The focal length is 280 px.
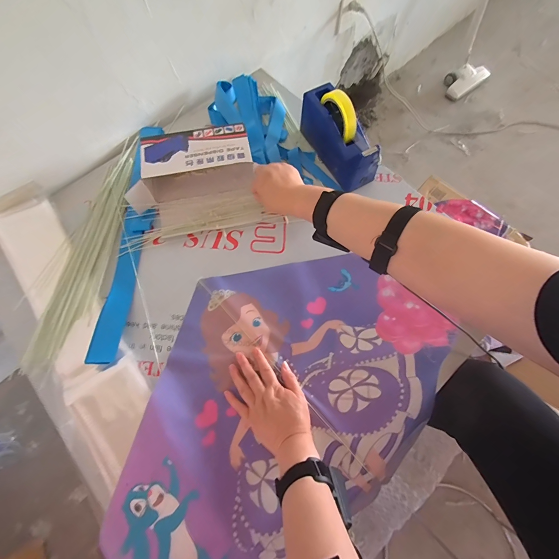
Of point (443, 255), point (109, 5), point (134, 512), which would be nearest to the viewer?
point (443, 255)

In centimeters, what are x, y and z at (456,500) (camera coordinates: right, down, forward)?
(48.6, 60.7, 77.7)

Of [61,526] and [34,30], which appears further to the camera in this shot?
[61,526]

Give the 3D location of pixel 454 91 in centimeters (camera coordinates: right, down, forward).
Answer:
(75.5, -81.1, 121.8)

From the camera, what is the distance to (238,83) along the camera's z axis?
695 mm

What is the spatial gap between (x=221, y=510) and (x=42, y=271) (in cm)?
51.2

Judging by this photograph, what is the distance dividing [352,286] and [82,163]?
611 mm

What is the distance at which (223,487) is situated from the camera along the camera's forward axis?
1.386ft

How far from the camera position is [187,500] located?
1.347ft

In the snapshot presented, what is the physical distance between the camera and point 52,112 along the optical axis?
506mm

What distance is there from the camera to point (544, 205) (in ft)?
3.48

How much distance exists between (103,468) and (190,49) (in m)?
0.81

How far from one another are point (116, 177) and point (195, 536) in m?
0.65

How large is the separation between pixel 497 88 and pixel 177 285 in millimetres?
1528

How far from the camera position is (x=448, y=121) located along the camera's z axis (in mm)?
1231

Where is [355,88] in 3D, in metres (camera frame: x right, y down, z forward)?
(0.365, -0.921, 1.365)

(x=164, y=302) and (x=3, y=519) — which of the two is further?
(x=3, y=519)

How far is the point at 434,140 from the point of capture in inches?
47.42

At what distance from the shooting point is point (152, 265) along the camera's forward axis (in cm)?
54.9

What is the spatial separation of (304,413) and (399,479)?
1.948ft

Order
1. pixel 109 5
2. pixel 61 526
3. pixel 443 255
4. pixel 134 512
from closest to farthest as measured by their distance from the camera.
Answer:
pixel 443 255
pixel 134 512
pixel 109 5
pixel 61 526

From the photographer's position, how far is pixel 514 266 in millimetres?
242

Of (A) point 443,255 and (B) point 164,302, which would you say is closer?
(A) point 443,255
